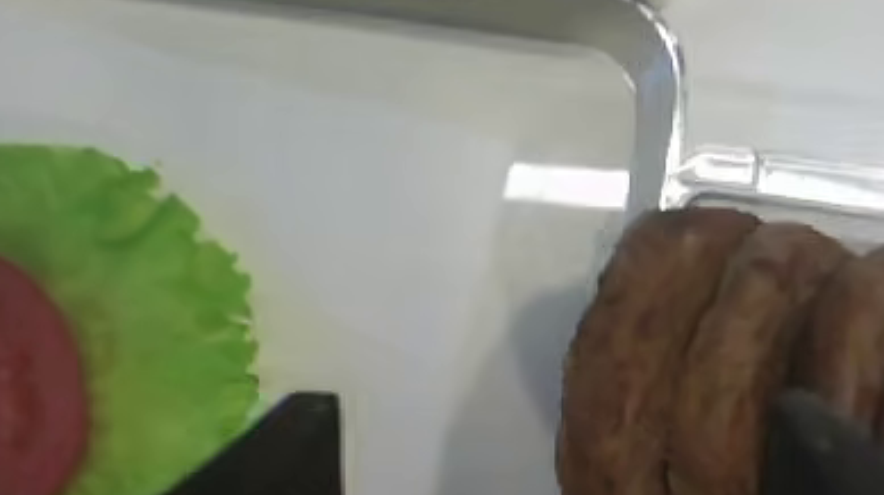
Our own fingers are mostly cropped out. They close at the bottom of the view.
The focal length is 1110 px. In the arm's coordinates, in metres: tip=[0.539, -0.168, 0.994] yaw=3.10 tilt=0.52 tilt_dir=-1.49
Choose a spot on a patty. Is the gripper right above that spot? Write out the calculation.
Patty: pixel (664, 273)
Going straight down, the gripper lands at: (582, 444)
Error right in the picture ≈ 0.016 m
Error up in the picture ≈ 0.033 m
Picture right, in the arm's axes = (cos(yaw), sin(yaw)) = (cos(3.10), sin(3.10)) = (-0.999, 0.042)
Picture up, in the arm's axes = (-sin(yaw), cos(yaw)) = (-0.042, -0.999)
Move = error right · picture right + error up · picture up = 0.016 · (-0.999, 0.042) + 0.033 · (-0.042, -0.999) = (-0.017, -0.032) m
Target = tip + move = (0.539, -0.168) + (-0.017, -0.032) = (0.522, -0.200) m
Length of the move = √((-0.017)² + (-0.032)²) = 0.036 m
Lined up (within 0.02 m)? 0.036 ≥ 0.02, so no
